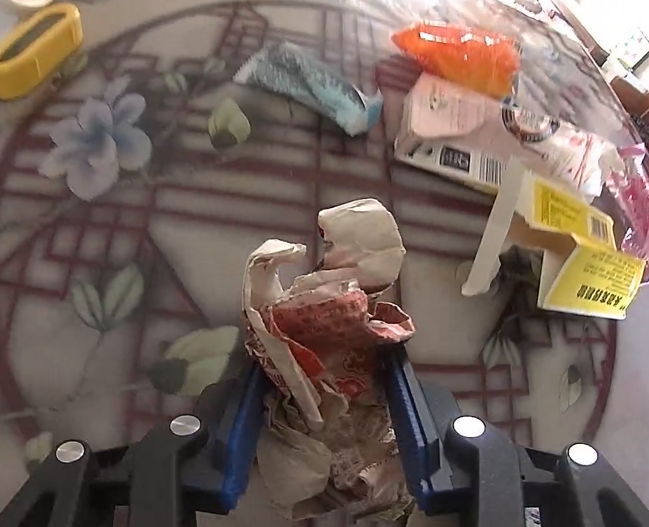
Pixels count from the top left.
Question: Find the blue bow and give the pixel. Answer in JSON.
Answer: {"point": null}

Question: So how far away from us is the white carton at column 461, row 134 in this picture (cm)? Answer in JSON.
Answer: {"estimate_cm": 22.2}

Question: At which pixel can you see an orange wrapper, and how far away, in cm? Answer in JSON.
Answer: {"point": [454, 52], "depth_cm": 24.1}

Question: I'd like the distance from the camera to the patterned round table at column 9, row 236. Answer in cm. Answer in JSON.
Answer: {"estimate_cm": 15.2}

